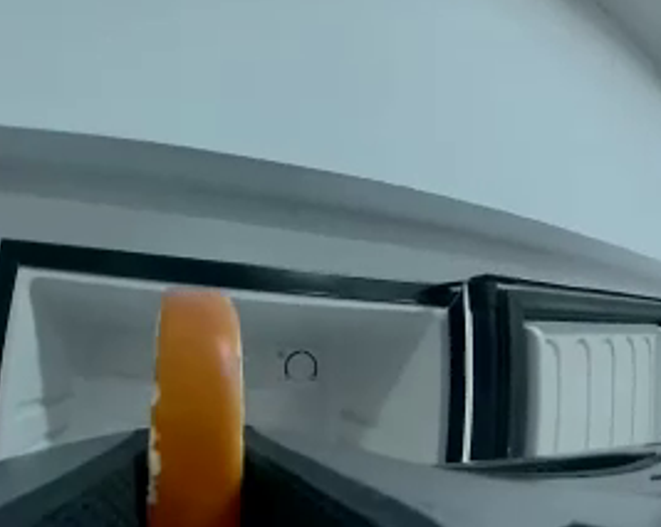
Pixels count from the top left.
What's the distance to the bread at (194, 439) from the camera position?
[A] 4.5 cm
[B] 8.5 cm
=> [B]
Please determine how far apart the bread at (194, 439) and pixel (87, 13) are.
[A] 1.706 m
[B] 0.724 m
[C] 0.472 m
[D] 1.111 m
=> [B]
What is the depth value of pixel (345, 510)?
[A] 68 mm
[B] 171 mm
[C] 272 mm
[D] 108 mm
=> [A]
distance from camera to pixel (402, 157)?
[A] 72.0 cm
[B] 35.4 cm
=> [A]
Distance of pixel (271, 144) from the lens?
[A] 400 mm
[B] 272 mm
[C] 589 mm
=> [C]
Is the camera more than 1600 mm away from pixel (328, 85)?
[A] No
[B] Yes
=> [A]
